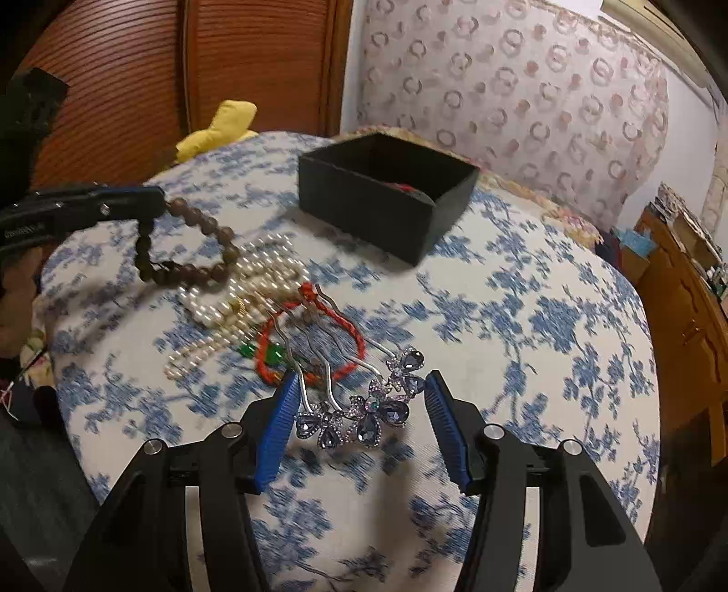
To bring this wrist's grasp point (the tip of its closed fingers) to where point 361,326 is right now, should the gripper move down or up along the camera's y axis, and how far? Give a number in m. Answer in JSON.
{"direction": "up", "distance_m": 0.025}

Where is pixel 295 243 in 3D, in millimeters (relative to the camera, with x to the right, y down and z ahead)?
(-55, -52, 221)

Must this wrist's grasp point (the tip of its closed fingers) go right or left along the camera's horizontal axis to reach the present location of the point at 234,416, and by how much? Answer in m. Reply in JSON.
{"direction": "left", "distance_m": 0.068}

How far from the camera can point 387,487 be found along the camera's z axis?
0.114 metres

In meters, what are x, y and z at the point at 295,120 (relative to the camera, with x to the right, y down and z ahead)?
(-0.299, -0.831, 1.022)

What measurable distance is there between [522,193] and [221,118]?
1220 millimetres

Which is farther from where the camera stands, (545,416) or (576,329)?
(576,329)

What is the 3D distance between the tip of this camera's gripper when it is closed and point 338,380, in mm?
25

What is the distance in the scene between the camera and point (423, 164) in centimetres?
27.0

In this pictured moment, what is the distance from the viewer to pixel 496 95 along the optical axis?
1.331 metres

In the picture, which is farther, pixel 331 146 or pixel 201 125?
pixel 201 125

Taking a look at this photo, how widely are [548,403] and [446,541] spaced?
108 millimetres

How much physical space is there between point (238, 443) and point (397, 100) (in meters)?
2.318

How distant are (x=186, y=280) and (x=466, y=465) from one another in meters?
0.200

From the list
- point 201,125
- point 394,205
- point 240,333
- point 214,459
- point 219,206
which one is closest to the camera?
point 214,459

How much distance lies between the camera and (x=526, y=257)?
0.246 meters

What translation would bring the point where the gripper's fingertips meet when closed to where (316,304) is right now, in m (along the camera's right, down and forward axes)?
(-0.030, -0.038, 0.048)

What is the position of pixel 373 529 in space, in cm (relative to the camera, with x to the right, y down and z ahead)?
(0.5, 10.2, 9.9)

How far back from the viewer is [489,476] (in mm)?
61

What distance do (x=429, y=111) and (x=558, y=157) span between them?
0.991 meters

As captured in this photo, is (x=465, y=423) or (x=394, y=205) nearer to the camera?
(x=465, y=423)

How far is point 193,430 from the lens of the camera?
0.390 feet

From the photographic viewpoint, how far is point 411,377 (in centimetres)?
11.3

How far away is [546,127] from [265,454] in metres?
2.149

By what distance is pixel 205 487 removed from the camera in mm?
51

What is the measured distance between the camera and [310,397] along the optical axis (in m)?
0.141

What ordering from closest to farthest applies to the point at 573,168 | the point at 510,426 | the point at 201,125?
1. the point at 510,426
2. the point at 201,125
3. the point at 573,168
